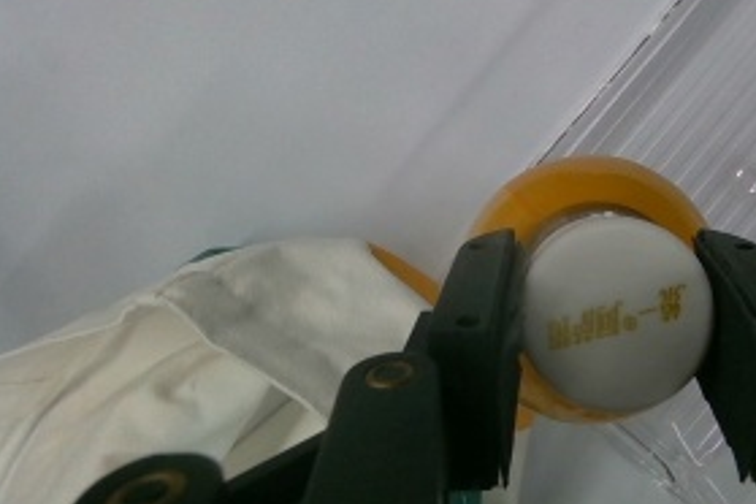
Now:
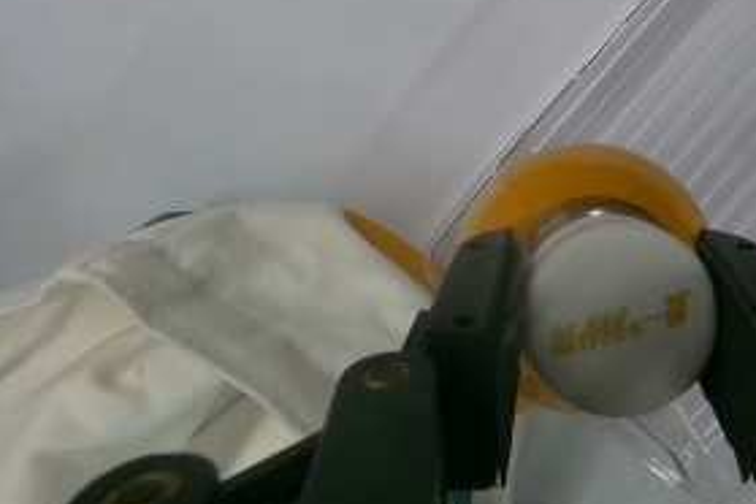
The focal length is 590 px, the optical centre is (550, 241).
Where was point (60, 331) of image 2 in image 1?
[118, 354]
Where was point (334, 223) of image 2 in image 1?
[361, 256]
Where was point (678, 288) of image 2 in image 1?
moved
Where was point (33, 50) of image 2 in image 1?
[99, 108]
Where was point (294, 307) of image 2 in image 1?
[328, 328]
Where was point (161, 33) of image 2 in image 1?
[207, 92]
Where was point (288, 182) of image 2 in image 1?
[316, 221]
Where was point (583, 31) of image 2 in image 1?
[578, 83]
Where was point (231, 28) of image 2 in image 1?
[269, 86]
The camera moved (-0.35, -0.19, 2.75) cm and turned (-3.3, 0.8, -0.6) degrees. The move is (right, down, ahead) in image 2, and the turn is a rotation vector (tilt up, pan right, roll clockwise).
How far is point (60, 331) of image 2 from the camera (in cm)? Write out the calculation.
In image 1: (118, 354)
Lens distortion: small
With the camera's turn undone = (118, 354) rotated by (3.3, -0.8, 0.6) degrees = (108, 316)
Disparity in x = 108 − 60 = 48 px
Pixels from centre = 108 − 550 = -442 px
Depth = (focal length × move right − pixels from centre × move ahead) ÷ disparity = (590 × (-0.35) − (-442) × 2.75) ÷ 48 = (-206.5 − (-1215.5)) ÷ 48 = 1009 ÷ 48 = 21.0 cm
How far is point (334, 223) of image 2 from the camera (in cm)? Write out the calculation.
In image 1: (361, 256)
Lens distortion: small
With the camera's turn undone = (361, 256) rotated by (3.3, -0.8, 0.6) degrees = (352, 220)
Disparity in x = 352 − 334 = 18 px
Pixels from centre = 352 − 550 = -198 px
Depth = (focal length × move right − pixels from centre × move ahead) ÷ disparity = (590 × (-0.35) − (-198) × 2.75) ÷ 18 = (-206.5 − (-544.5)) ÷ 18 = 338 ÷ 18 = 18.8 cm
